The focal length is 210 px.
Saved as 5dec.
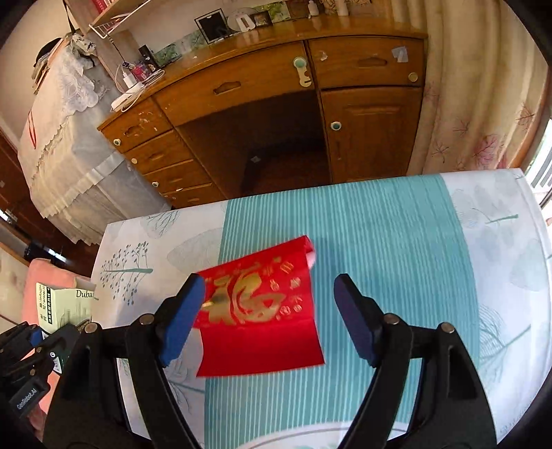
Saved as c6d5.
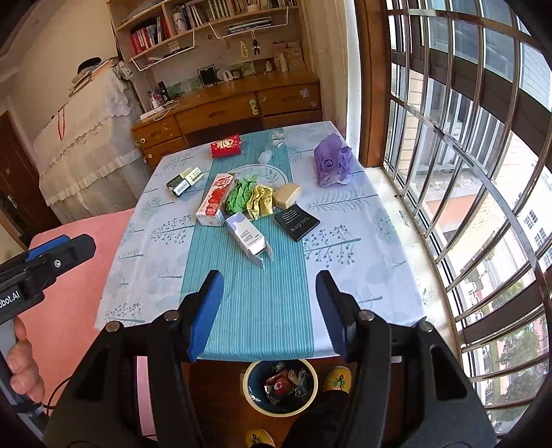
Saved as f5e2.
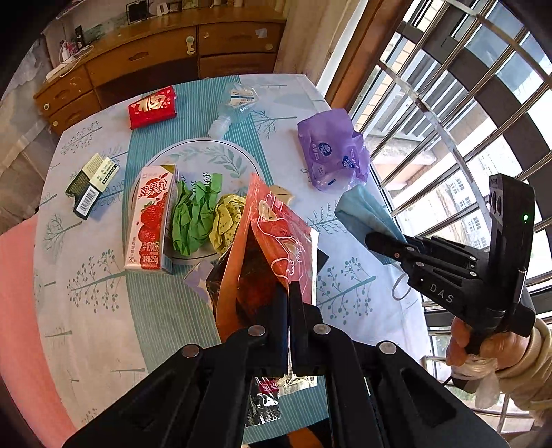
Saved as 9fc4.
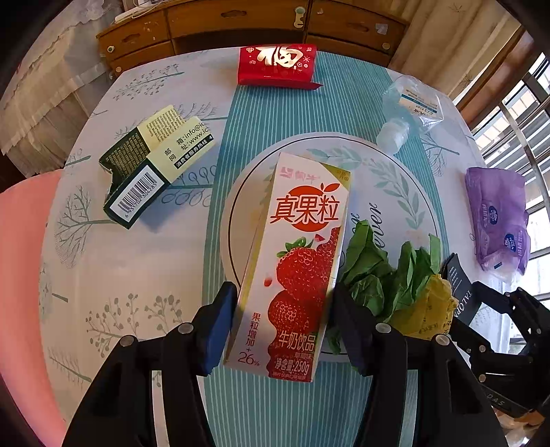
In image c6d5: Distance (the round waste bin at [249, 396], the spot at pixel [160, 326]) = 702 mm.
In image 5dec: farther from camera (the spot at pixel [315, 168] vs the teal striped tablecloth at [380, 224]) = The spot at pixel [315, 168].
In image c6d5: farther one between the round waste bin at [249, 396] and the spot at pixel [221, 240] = The round waste bin at [249, 396].
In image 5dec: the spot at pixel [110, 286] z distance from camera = 215 mm.
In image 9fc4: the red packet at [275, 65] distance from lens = 181 mm.
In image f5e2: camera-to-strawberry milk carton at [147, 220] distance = 207 mm.
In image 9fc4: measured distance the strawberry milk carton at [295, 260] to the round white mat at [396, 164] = 158 mm.
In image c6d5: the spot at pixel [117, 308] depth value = 335 mm.
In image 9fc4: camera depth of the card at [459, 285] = 154 mm.
